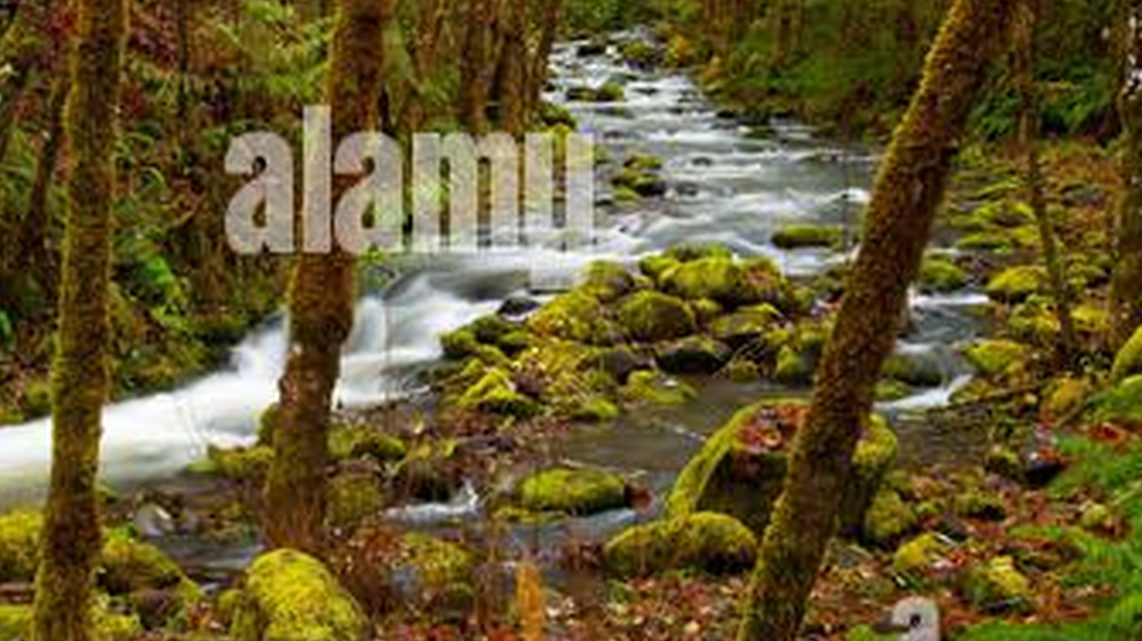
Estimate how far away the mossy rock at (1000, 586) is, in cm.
598.4
